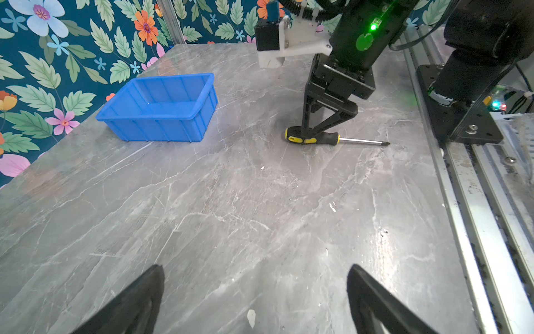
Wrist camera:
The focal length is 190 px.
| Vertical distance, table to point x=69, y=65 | 9.7 cm |
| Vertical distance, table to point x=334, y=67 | 12.7 cm |
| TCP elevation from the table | 12.6 cm |
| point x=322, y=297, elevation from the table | 0.0 cm |
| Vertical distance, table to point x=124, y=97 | 5.7 cm |
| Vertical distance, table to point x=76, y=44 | 12.4 cm |
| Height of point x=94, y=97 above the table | 2.0 cm |
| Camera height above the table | 22.9 cm |
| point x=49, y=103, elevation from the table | 6.0 cm |
